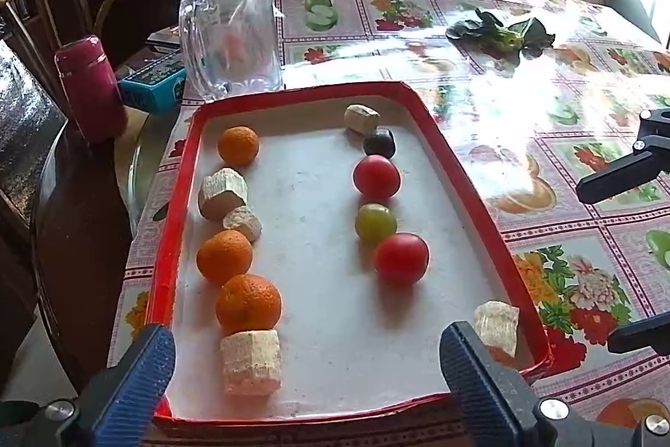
<question>Claim one: the red tomato @ [400, 258] is longer than the red-rimmed tray @ [360, 343]. Claim two: the red tomato @ [400, 258] is shorter than the red-rimmed tray @ [360, 343]. Which one can be accepted, claim one or claim two?</question>
<answer>claim two</answer>
<question>If the photo were cut vertically halfway between the small orange @ [226, 255] and the red tomato @ [400, 258], would the small orange @ [226, 255] be on the right or left piece?</question>
<answer>left</answer>
<question>After turning this image a quarter turn clockwise, is the small orange @ [226, 255] below or above the red tomato @ [400, 258]?</question>
<answer>above</answer>
<question>When carrying the red tomato @ [400, 258] past obstacles, does the arm need more clearance than with the red-rimmed tray @ [360, 343]?</question>
<answer>no</answer>
